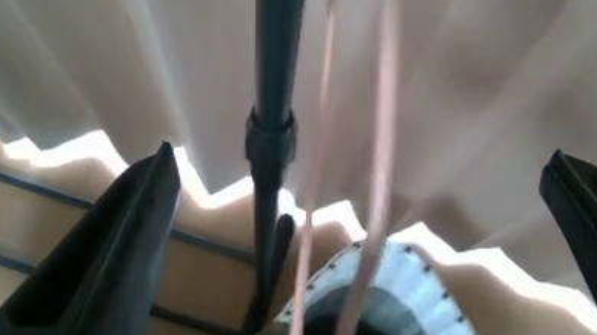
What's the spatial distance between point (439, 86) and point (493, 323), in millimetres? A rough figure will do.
The distance is about 656 millimeters.
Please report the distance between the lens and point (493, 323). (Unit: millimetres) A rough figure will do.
About 1045 millimeters from the camera.
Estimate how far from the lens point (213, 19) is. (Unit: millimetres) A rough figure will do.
583 millimeters or so.
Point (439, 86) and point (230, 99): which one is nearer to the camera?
Point (439, 86) is closer to the camera.
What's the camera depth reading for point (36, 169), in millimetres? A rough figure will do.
About 1036 millimeters.
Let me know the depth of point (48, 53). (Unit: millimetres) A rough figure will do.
735 millimeters.
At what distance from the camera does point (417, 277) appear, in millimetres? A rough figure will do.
It's about 660 millimeters away.
